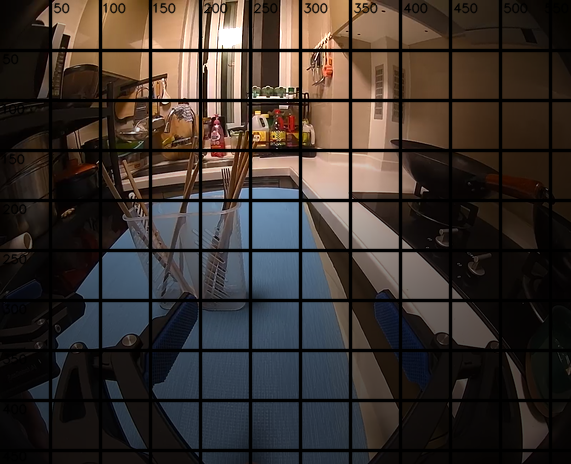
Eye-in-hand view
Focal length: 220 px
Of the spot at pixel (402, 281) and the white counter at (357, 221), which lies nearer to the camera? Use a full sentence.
Comparing how far the spot at pixel (402, 281) and the white counter at (357, 221) are from the camera, the nearer is the spot at pixel (402, 281).
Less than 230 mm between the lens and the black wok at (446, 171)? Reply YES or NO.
NO
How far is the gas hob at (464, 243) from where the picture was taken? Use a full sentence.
The camera sees the gas hob at (464, 243) at a depth of 343 mm.
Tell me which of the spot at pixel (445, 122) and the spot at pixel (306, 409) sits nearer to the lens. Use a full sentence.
Between the spot at pixel (445, 122) and the spot at pixel (306, 409), the lens is nearest to the spot at pixel (306, 409).
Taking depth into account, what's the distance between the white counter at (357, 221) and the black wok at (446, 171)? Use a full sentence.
distance from the white counter at (357, 221) to the black wok at (446, 171) is roughly 222 mm
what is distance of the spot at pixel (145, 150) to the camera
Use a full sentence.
In camera coordinates, the spot at pixel (145, 150) has a depth of 1201 mm.
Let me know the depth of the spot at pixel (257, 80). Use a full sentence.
In camera coordinates, the spot at pixel (257, 80) has a depth of 1254 mm.
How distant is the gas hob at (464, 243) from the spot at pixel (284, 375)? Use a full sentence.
The 3D distance between the spot at pixel (284, 375) and the gas hob at (464, 243) comes to 420 mm.
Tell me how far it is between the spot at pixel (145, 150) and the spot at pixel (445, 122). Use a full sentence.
distance from the spot at pixel (145, 150) to the spot at pixel (445, 122) is roughly 1717 mm
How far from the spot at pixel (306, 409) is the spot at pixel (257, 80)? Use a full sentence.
The 3D distance between the spot at pixel (257, 80) and the spot at pixel (306, 409) comes to 1671 mm.
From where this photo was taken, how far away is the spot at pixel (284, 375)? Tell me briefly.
The depth of the spot at pixel (284, 375) is 209 mm.
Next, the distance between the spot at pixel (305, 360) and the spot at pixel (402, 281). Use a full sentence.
distance from the spot at pixel (305, 360) to the spot at pixel (402, 281) is roughly 166 mm
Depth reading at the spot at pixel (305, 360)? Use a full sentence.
From the look of it, the spot at pixel (305, 360) is 226 mm from the camera.
